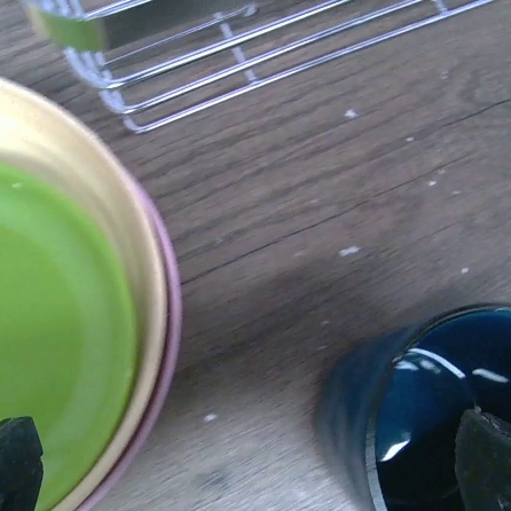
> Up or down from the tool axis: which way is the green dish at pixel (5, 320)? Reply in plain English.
In the end effector's frame, pointing straight at the green dish at pixel (5, 320) requires the gripper to move down.
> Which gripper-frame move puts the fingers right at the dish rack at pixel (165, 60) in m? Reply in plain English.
About 0.045m to the left, 0.077m up and 0.203m forward.
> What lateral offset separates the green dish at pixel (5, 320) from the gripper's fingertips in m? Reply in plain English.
Maybe 0.100m to the left.
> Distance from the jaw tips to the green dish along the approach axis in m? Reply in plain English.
Roughly 0.089m.
